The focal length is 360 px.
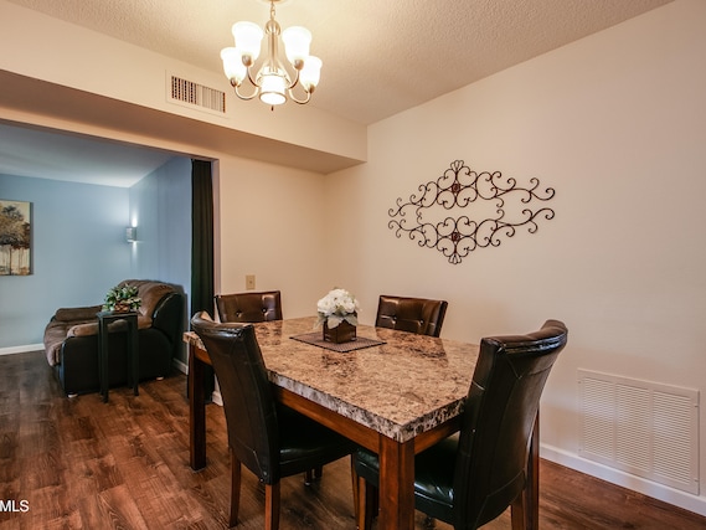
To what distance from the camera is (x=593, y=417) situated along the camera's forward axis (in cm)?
212

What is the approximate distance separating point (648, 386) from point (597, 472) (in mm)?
580

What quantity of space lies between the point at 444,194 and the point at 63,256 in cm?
528

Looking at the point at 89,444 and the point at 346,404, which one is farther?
the point at 89,444

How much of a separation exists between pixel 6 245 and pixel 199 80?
13.9 ft

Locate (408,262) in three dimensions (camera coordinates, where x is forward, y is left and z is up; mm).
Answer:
(3049, -460, 21)

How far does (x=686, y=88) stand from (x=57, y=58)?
3.14 metres

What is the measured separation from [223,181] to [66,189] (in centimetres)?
363

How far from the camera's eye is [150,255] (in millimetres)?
4748

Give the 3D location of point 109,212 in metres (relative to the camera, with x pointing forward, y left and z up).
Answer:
(5.38, 3.72, 0.80)

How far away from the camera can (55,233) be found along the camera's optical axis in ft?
16.1

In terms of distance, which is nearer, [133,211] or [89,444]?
[89,444]

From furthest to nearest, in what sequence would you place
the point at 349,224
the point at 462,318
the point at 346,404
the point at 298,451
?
the point at 349,224 → the point at 462,318 → the point at 298,451 → the point at 346,404

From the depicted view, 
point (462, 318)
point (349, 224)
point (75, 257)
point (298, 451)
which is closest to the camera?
point (298, 451)

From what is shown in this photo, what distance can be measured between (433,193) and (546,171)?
31.8 inches

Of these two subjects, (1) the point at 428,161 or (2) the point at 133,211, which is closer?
(1) the point at 428,161

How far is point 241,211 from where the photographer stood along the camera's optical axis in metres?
3.09

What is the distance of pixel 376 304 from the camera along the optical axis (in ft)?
10.8

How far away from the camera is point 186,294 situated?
380 centimetres

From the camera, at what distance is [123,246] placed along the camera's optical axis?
550cm

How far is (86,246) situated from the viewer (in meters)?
5.15

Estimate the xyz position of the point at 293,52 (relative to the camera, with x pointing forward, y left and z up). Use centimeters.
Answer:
(152, 25, 90)

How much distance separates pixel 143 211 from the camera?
5.00 metres
